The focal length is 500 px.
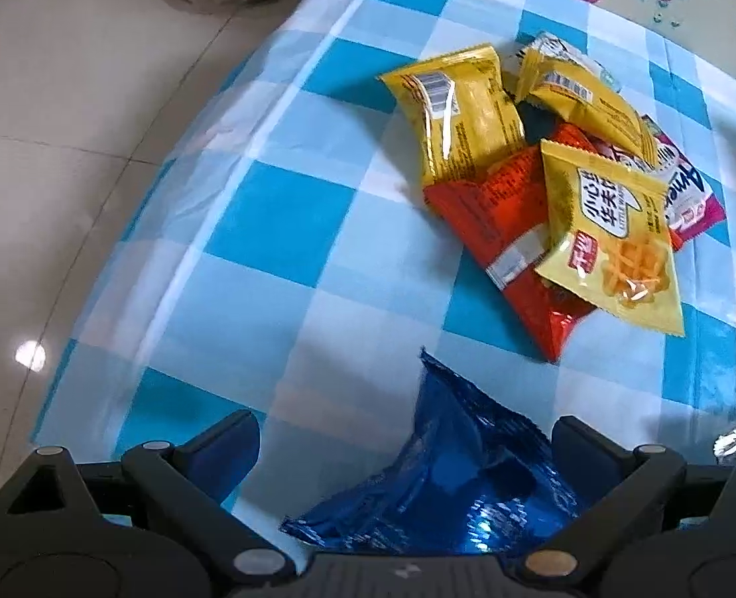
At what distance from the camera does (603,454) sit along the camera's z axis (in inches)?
3.97

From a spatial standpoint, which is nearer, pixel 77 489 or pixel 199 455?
pixel 77 489

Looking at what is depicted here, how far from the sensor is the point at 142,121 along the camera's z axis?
22.80 inches

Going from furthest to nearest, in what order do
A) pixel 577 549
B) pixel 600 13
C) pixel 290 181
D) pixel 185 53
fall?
1. pixel 185 53
2. pixel 600 13
3. pixel 290 181
4. pixel 577 549

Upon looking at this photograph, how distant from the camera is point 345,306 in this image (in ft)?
0.664

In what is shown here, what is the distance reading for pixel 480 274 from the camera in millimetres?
214

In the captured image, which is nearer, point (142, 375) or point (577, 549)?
point (577, 549)

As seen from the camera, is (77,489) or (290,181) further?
(290,181)

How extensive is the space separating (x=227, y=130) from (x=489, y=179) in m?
0.135

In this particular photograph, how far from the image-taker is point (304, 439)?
0.588 feet

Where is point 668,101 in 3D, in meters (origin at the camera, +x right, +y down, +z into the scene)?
(0.215, -0.146, 0.290)

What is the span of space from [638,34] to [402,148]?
0.269 m

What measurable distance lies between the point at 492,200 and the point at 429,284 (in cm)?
4.4

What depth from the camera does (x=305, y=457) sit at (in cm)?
17.7

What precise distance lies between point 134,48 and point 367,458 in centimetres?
74.0

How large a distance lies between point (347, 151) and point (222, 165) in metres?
0.062

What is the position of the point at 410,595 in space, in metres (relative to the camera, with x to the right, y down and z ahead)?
(0.005, 0.037, 0.053)

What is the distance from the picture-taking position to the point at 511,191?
19.9 centimetres

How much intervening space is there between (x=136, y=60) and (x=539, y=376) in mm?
722

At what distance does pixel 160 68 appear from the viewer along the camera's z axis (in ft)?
2.039

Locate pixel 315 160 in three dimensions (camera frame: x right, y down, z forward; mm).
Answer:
(-26, -67, 233)

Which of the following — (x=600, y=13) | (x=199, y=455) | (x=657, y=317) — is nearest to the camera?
(x=199, y=455)

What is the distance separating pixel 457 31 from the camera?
0.292m
